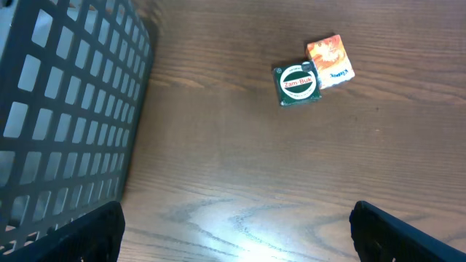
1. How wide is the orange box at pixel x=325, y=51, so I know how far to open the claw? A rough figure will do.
5 centimetres
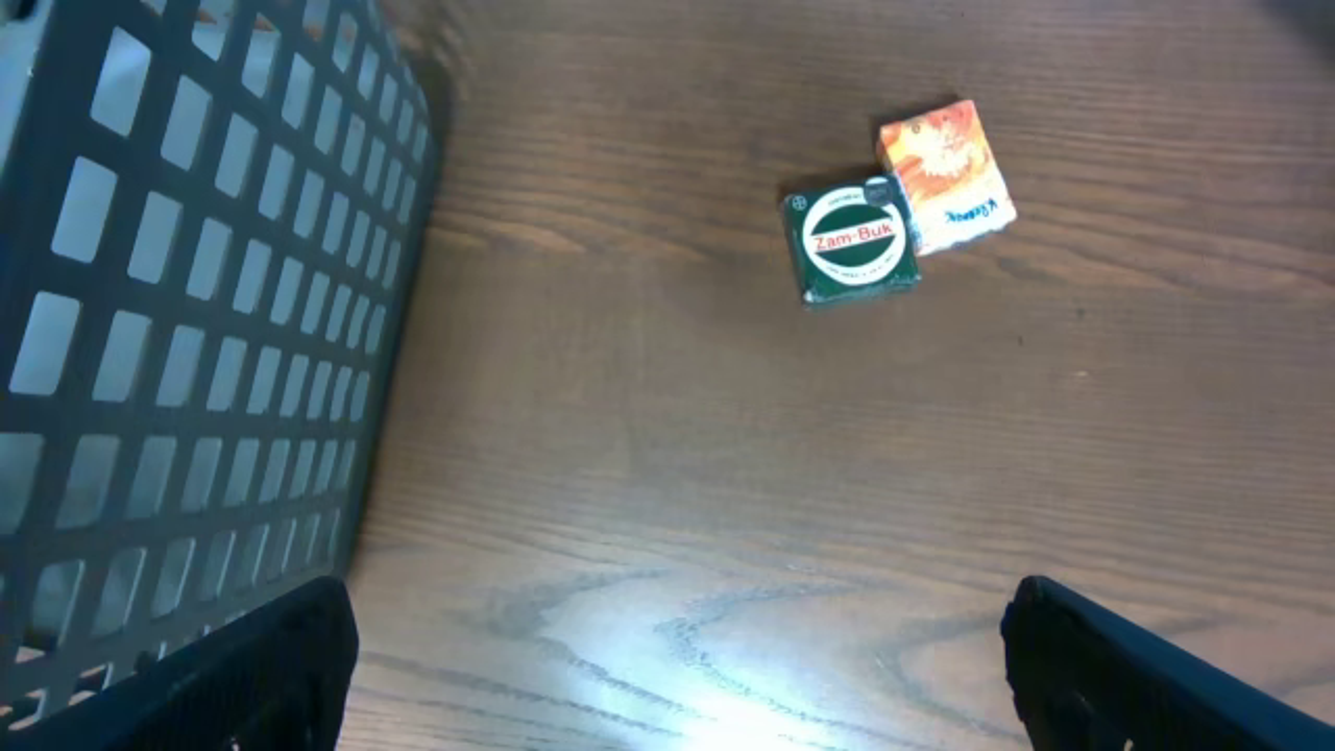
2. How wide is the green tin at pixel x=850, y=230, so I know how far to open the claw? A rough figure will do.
7 centimetres
